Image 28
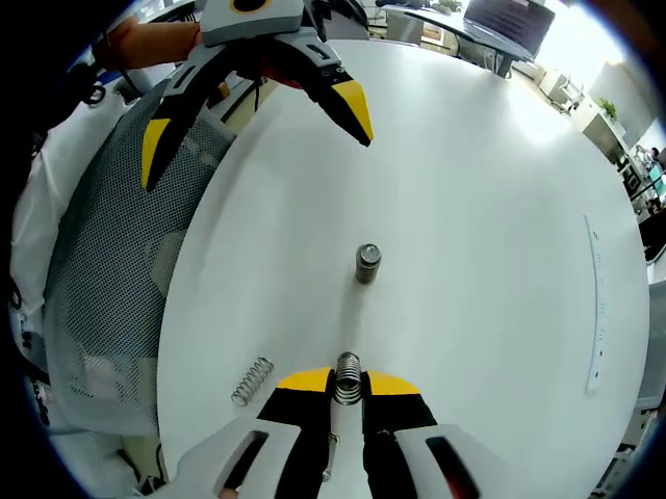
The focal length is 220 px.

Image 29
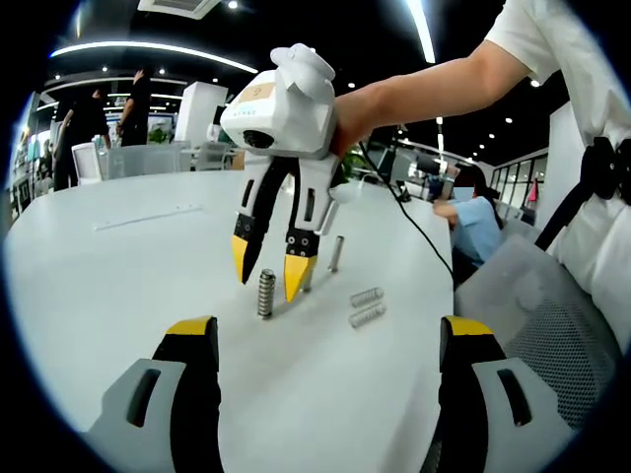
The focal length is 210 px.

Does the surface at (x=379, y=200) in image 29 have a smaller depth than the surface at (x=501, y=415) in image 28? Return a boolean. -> False
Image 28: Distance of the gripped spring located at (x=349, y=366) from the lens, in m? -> 0.116
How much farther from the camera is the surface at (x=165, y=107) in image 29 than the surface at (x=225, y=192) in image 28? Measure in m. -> 3.695
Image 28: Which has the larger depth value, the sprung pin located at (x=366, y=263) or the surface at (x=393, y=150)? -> surface at (x=393, y=150)
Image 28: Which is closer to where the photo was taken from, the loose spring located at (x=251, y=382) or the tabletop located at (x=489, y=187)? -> loose spring
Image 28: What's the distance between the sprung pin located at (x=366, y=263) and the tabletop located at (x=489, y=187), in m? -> 0.198
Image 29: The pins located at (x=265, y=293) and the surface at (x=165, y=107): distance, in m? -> 6.892
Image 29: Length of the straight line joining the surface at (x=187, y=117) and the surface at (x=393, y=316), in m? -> 5.984
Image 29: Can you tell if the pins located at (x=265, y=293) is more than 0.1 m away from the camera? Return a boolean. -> True
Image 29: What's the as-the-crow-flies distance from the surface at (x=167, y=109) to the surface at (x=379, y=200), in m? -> 6.522
